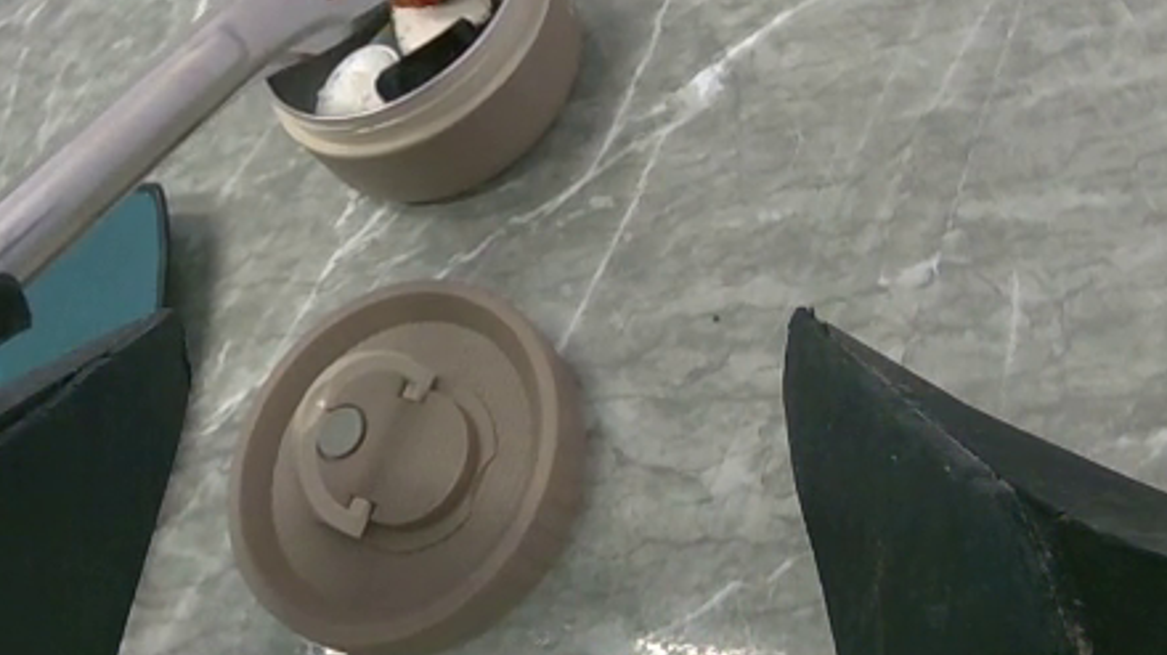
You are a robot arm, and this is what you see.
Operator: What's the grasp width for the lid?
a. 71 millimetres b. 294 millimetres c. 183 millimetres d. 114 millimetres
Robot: d.
